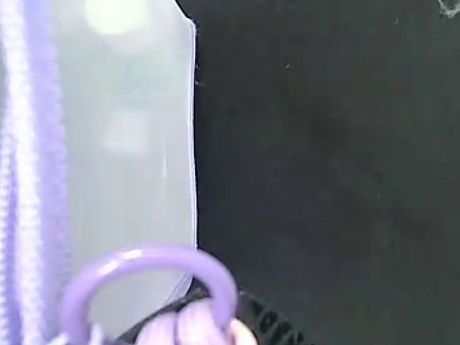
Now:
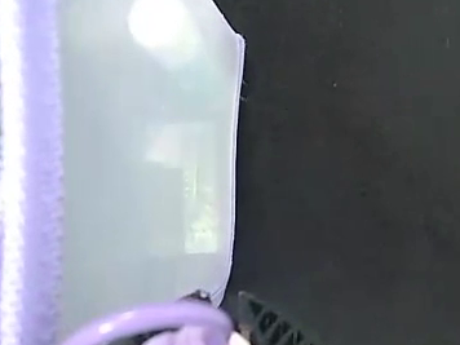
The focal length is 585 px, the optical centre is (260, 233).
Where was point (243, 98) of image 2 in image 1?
[197, 83]
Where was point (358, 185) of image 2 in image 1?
[316, 166]
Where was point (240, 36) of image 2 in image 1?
[191, 21]
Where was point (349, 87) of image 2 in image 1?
[302, 69]
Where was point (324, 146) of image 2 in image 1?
[280, 128]
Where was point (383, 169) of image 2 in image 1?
[339, 149]
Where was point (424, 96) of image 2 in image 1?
[376, 75]
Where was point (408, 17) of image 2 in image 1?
out of view
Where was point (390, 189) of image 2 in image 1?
[348, 168]
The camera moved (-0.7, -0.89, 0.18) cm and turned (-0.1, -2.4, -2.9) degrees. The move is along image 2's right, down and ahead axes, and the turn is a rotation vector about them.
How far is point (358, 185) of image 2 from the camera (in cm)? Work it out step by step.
Same point in image 1: (316, 166)
Lens distortion: small
With the camera's turn undone = (316, 166) rotated by (0.1, 2.4, 2.9) degrees = (344, 168)
Parallax in y = 168 - 185 = -17 px
Pixels from centre = 168 - 233 = -65 px
Depth = (focal length · move down - pixels from centre · move ahead) / parallax = (585 · (-0.89) - (-65) · 0.18) / (-17) = (-520.65 - (-11.7)) / (-17) = -508.95 / (-17) = 29.9 cm
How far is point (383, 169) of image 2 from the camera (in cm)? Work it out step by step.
Same point in image 1: (339, 149)
Lens distortion: small
With the camera's turn undone = (339, 149) rotated by (0.1, 2.4, 2.9) degrees = (368, 152)
Parallax in y = 152 - 169 = -17 px
Pixels from centre = 152 - 233 = -81 px
Depth = (focal length · move down - pixels from centre · move ahead) / parallax = (585 · (-0.89) - (-81) · 0.18) / (-17) = (-520.65 - (-14.58)) / (-17) = -506.07 / (-17) = 29.8 cm
